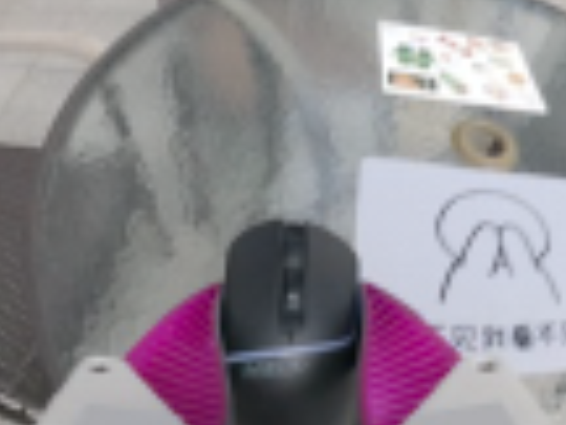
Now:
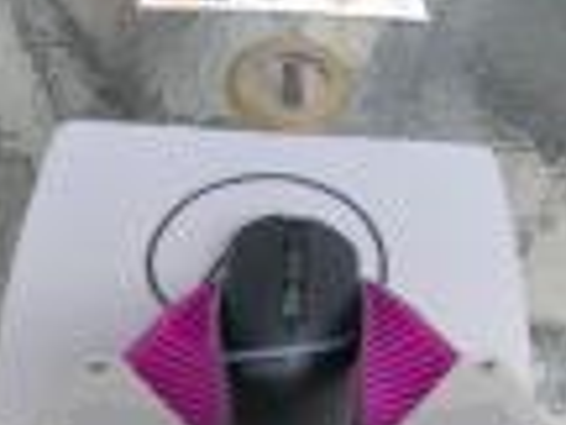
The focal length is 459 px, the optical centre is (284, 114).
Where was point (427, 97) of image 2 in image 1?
[552, 155]
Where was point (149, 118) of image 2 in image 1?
[415, 157]
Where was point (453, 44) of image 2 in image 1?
[560, 127]
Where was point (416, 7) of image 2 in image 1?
[538, 105]
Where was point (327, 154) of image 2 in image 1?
[511, 182]
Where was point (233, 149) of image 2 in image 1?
[465, 176]
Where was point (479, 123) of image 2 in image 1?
out of view
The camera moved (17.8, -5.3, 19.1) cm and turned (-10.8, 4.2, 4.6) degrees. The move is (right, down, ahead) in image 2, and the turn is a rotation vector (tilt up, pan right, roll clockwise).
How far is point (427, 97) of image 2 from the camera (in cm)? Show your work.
In image 1: (552, 155)
Lens distortion: too large to triangulate
Depth by eye: about 28.6 cm
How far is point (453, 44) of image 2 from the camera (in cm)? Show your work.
In image 1: (560, 127)
Lens distortion: too large to triangulate
Depth by eye: about 31.8 cm
